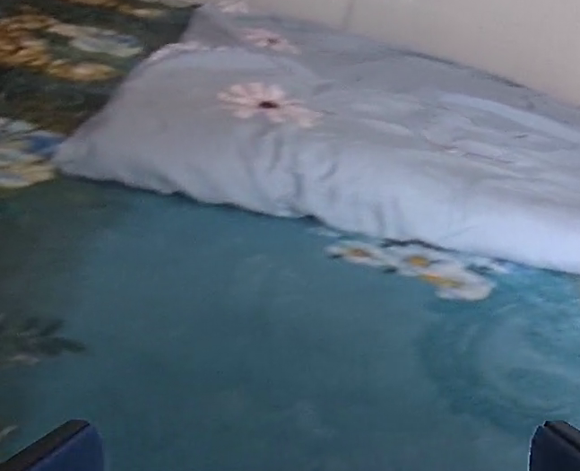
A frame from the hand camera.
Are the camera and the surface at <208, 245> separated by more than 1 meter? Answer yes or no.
No

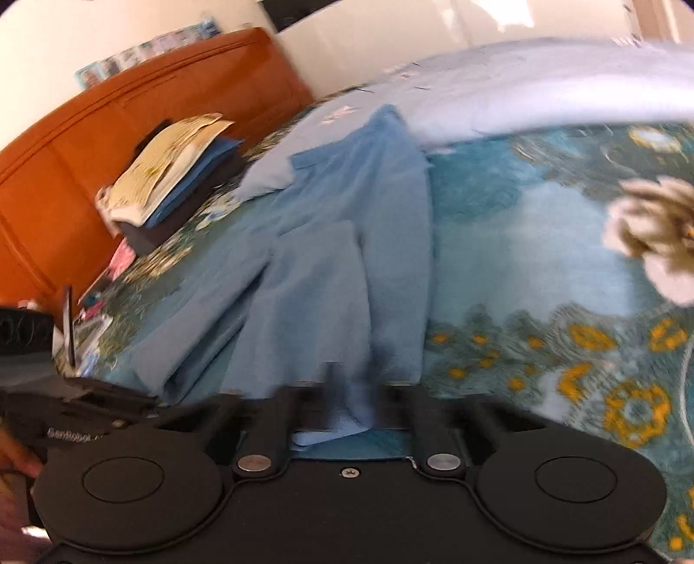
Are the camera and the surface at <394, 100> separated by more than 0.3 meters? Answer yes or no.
Yes

